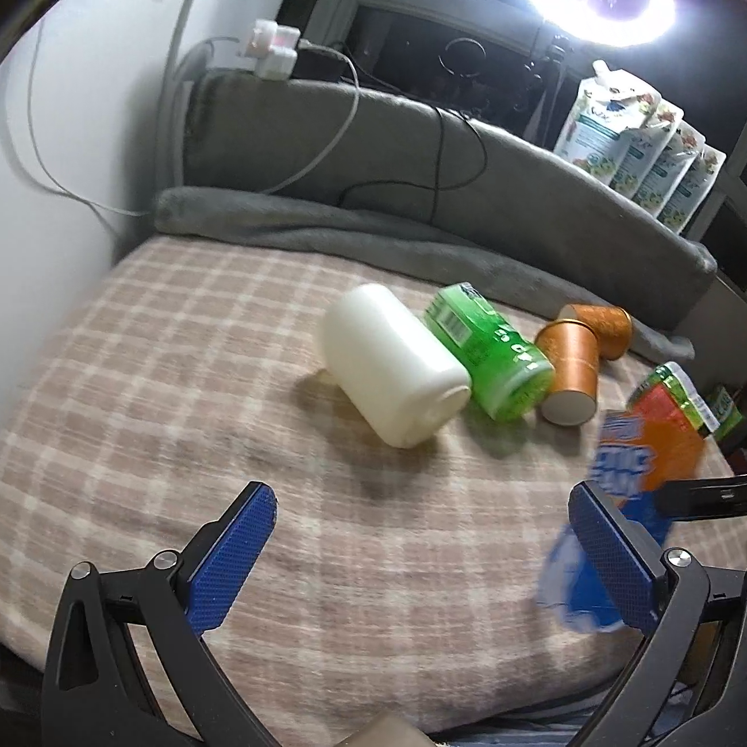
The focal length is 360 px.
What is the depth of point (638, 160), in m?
0.42
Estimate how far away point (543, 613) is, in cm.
17.8
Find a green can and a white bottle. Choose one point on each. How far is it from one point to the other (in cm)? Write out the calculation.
Green can: pixel (491, 350), depth ≈ 26.3 cm
White bottle: pixel (393, 365), depth ≈ 20.1 cm
Gap in the image plane ≈ 6.9 cm
Depth gap = 26.3 − 20.1 = 6.2 cm
Total distance = √(gap in the image plane² + depth gap²) = √(6.9² + 6.2²) = 9.3 cm
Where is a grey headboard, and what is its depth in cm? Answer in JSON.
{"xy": [373, 150], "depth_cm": 33.0}
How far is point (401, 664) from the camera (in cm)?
13.8
